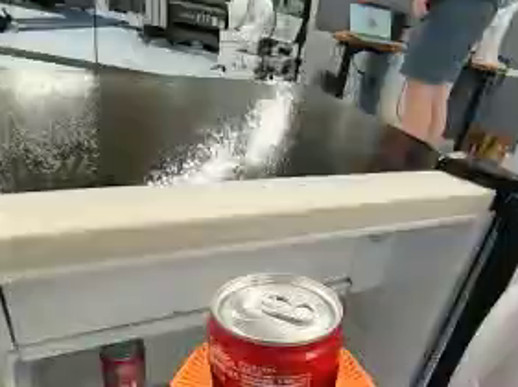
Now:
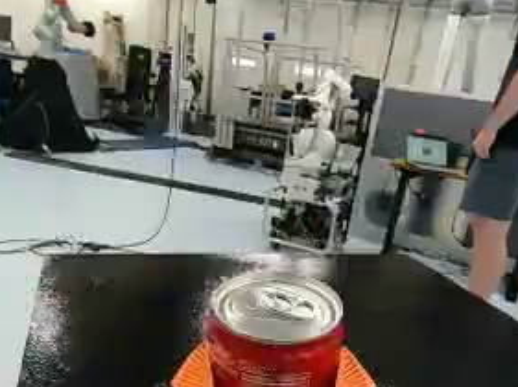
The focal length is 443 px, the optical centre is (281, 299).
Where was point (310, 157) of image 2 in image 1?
[247, 29]
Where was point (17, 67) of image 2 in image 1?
out of view
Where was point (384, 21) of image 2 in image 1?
out of view
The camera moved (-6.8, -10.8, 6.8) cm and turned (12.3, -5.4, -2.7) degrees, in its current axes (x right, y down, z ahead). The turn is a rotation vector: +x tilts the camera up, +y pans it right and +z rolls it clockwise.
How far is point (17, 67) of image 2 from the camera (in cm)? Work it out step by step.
In image 1: out of view, so can't triangulate
Depth by eye: about 580.0 cm
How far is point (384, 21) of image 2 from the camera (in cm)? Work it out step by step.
In image 1: out of view, so can't triangulate
Depth by eye: about 676.5 cm
